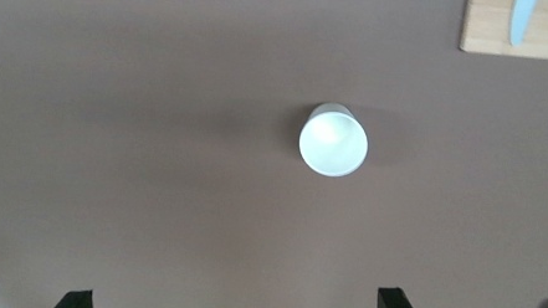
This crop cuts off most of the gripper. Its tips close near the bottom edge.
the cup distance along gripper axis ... 383 millimeters
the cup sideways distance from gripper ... 88 millimeters right
